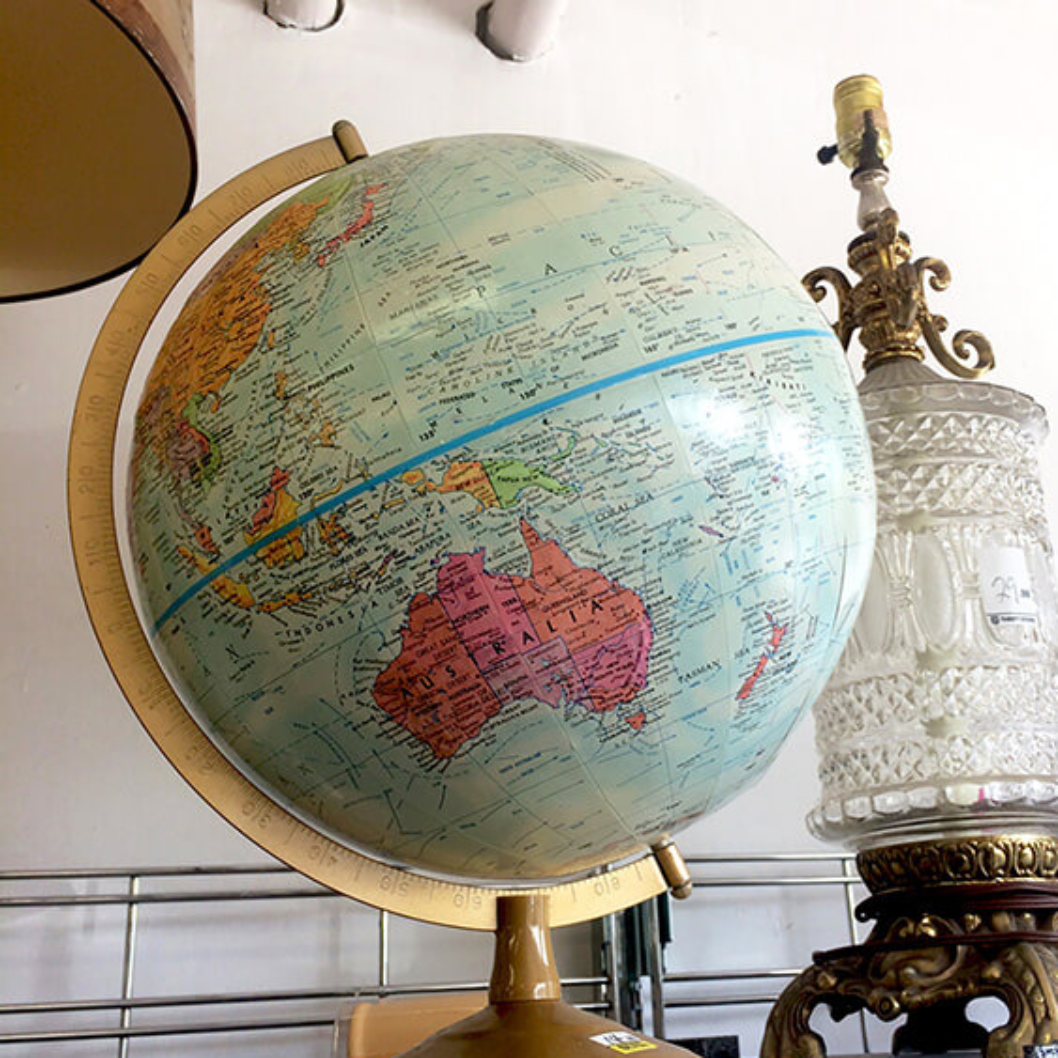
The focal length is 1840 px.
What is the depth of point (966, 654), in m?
0.975
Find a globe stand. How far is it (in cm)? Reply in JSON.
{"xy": [527, 987], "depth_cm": 76.7}
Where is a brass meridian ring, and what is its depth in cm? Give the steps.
Position in the image: (140, 653)
Edges: (123, 292), (393, 912)
Apparent span = √((393 − 123)² + (912 − 292)²) = 676 px
True span ≈ 29.5 cm
Distance from the camera = focal length × true span / apparent span = 1840 × 29.5 / 676 = 80.3 cm
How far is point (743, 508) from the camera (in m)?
0.713
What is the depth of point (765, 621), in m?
0.725
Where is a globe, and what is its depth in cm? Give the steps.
Position in the image: (500, 508)
Edges: (466, 141), (534, 880)
Apparent span = √((534 − 466)² + (880 − 141)²) = 742 px
True span ≈ 28.6 cm
Distance from the camera = focal length × true span / apparent span = 1840 × 28.6 / 742 = 70.9 cm
